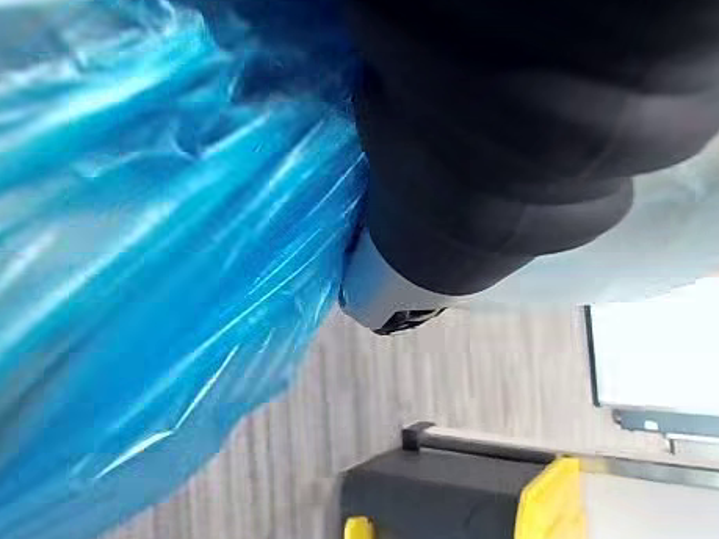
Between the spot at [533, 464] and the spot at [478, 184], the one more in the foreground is the spot at [478, 184].
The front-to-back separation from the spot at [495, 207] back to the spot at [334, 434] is 0.871 metres.
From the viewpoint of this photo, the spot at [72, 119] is 0.084 metres away.
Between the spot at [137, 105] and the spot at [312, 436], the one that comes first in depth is the spot at [137, 105].
